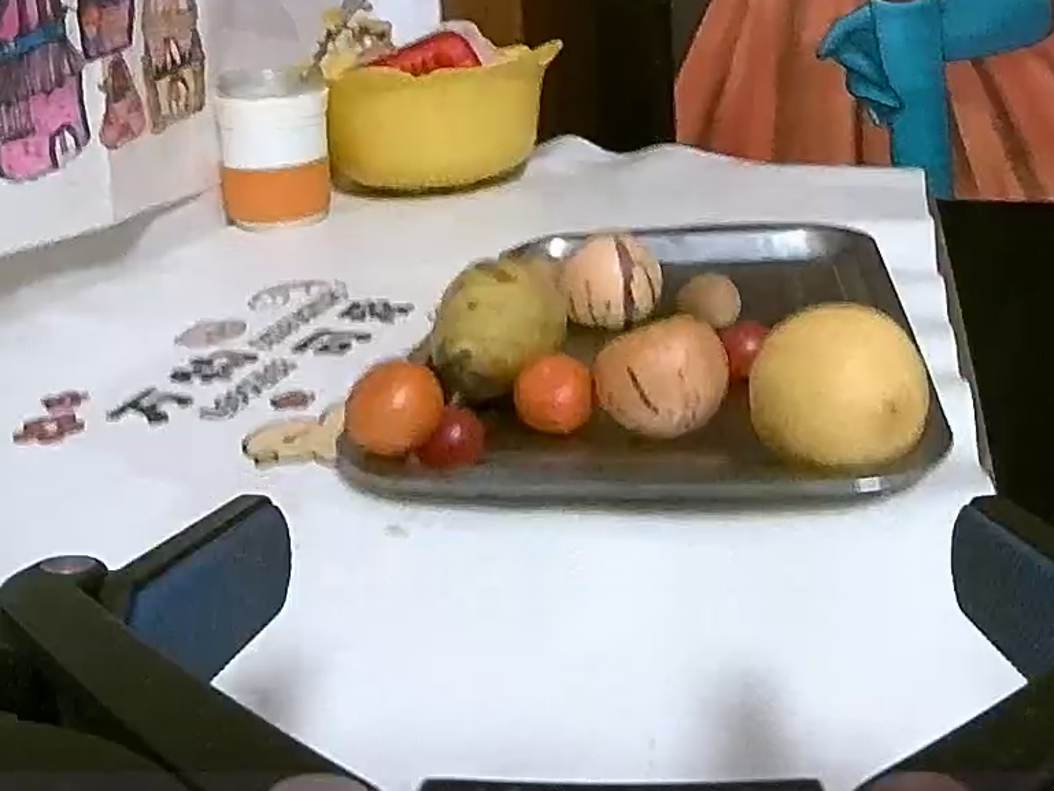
1. After turning this image 90 degrees to the left, is the white-and-orange jar in the bottom or top half?
bottom
2. On the horizontal interval spanning the centers of the white-and-orange jar and the tan striped fruit at (662,376), which end, left or right, is the tan striped fruit at (662,376) at?
right
3. If someone said the small red fruit at (457,437) is nearer the camera than the white-and-orange jar, would they be right or wrong?
right
4. When swapping the tan striped fruit at (662,376) and the small red fruit at (457,437), which object travels toward the right of the frame: the small red fruit at (457,437) or the tan striped fruit at (662,376)?
the small red fruit
5. If the photo is revealed on screen with an upward wipe, which of the small orange fruit at (553,390) or the white-and-orange jar shows up first?
the small orange fruit
